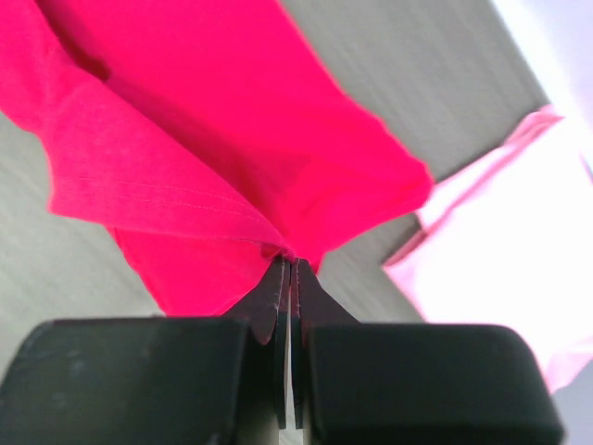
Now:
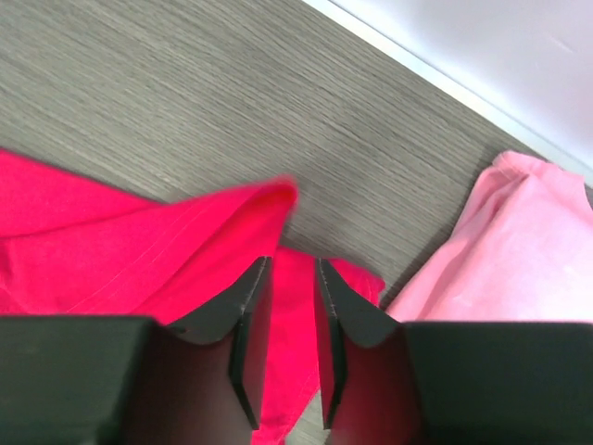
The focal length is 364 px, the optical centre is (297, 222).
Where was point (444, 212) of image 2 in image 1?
[499, 131]
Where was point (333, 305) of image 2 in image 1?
on the gripper
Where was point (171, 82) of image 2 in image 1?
out of view
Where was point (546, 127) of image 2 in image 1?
[569, 101]
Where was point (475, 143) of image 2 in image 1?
[529, 96]
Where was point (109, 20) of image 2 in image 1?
out of view
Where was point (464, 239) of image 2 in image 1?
[512, 147]
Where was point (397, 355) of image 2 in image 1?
on the gripper
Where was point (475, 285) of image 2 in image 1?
[514, 171]
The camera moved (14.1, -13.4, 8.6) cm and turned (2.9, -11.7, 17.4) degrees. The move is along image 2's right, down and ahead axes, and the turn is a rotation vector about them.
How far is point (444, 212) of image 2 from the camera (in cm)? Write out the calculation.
Match in image 1: (499, 131)
Lens distortion: small
Without the rotation = (499, 131) rotated by (-2.9, 11.7, -17.4) degrees = (563, 64)
Disparity in y = 64 - 212 = -148 px
Pixels from centre = 64 - 222 = -158 px
Depth = (focal length * move down - pixels from centre * move ahead) / disparity = (364 * (-13.4) - (-158) * 8.6) / (-148) = (-4877.6 - (-1358.8)) / (-148) = -3518.8 / (-148) = 23.8 cm
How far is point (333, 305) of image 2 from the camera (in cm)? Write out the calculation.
Match in image 1: it moves with the camera, so can't triangulate
Depth by eye ≈ 9.4 cm
